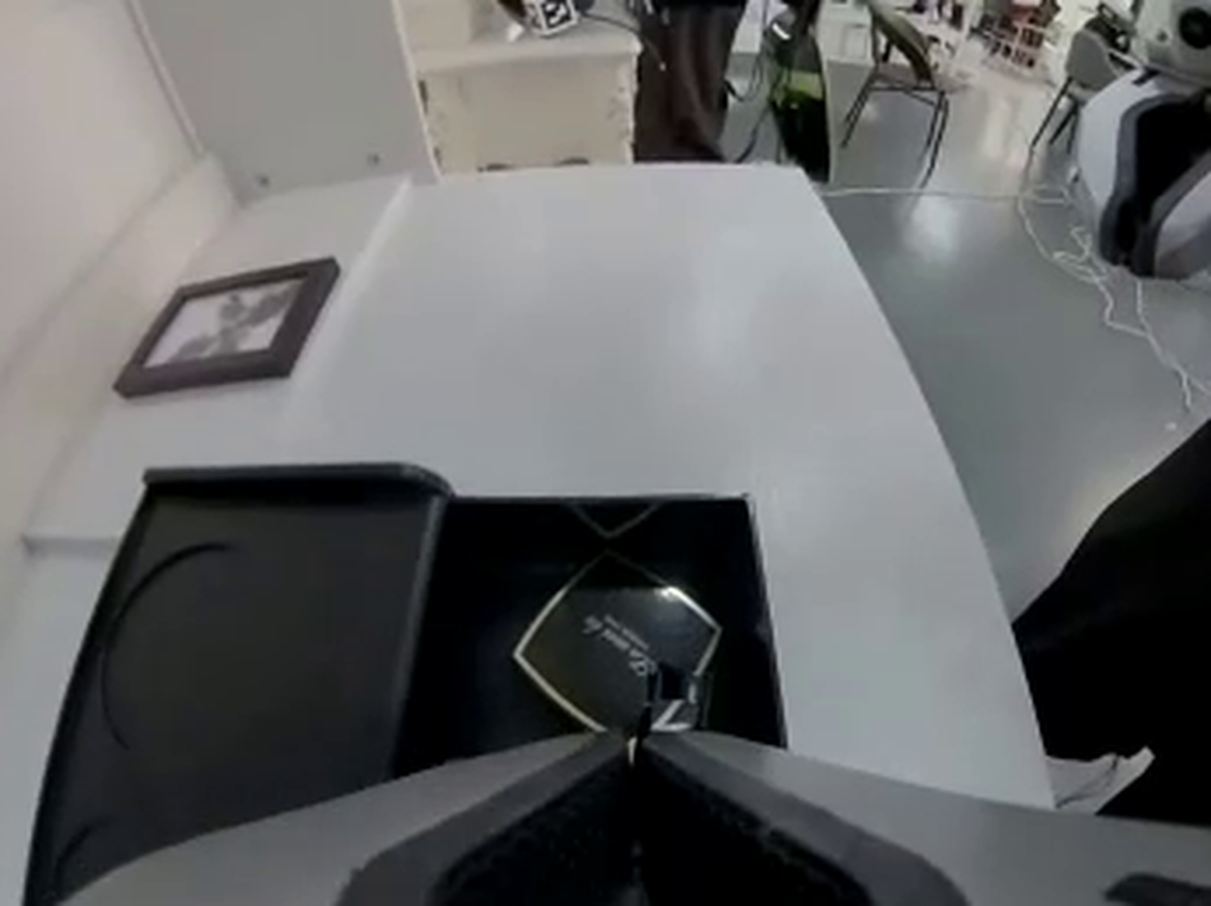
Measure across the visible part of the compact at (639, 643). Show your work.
Actual size ≈ 6.5 cm
Endpoints: (568, 715), (687, 596)
Apparent size = √((687 − 568)² + (715 − 596)²) = 168 px
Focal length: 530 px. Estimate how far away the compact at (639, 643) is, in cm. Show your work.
Depth = focal length × actual size ÷ apparent size = 530 × 6.5 ÷ 168 = 20.5 cm
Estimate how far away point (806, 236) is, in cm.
40.6
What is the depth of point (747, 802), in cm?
7.6
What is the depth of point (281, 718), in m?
0.140
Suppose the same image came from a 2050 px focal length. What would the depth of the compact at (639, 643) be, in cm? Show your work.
Depth = focal length × actual size ÷ apparent size = 2050 × 6.5 ÷ 168 = 79.3 cm
